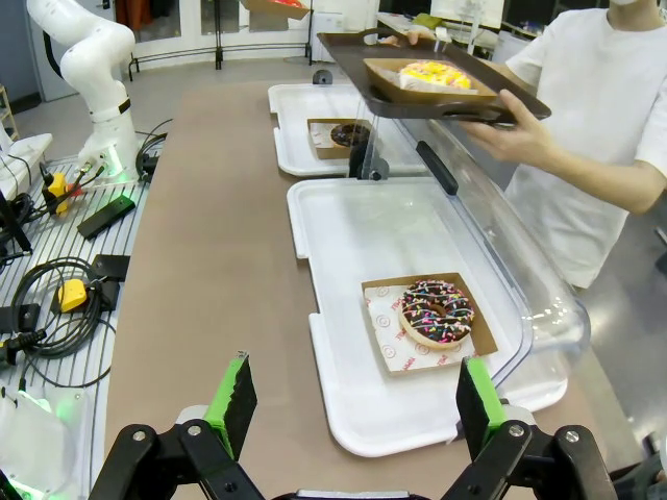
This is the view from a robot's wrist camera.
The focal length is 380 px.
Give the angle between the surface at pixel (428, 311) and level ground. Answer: Roughly 3°.
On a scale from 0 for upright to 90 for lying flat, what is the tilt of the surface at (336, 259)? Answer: Roughly 89°.
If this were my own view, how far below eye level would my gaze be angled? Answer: Roughly 44°.
